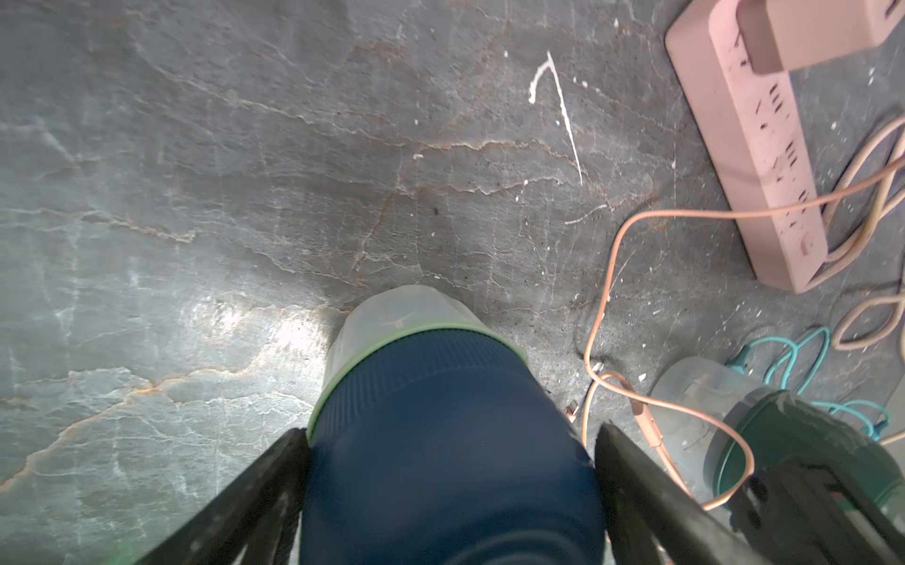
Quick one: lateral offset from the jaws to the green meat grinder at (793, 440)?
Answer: right 20.4 centimetres
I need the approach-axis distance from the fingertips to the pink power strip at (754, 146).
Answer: ~14.5 centimetres
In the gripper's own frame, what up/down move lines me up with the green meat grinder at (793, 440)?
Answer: down 8.3 centimetres
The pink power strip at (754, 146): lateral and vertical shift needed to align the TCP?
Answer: right 18.9 centimetres, up 6.3 centimetres
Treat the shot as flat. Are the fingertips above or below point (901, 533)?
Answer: above
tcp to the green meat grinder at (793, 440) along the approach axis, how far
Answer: ~6.3 centimetres
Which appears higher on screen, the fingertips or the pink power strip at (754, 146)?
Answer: the pink power strip at (754, 146)
